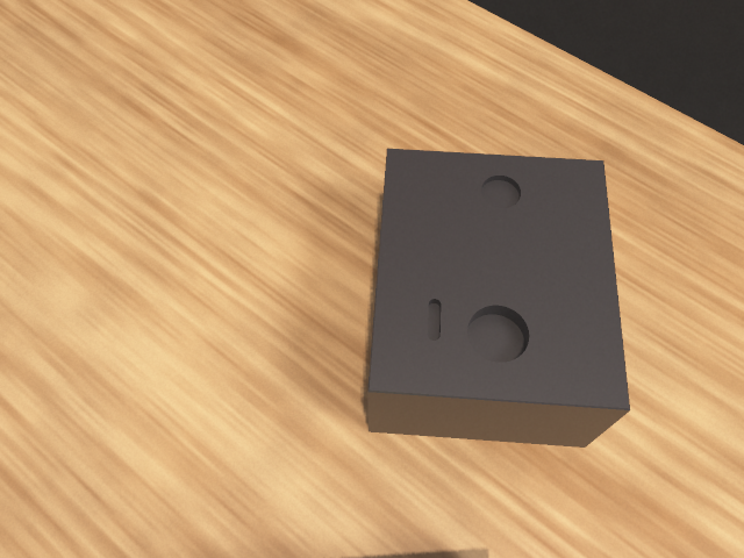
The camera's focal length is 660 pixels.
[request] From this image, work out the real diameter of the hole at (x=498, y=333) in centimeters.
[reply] 2.1
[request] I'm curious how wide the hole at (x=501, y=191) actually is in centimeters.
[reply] 1.5
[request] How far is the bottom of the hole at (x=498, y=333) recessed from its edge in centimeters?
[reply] 0.8
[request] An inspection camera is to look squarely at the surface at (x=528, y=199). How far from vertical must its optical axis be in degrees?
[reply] 0
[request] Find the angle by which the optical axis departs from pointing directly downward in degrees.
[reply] 27
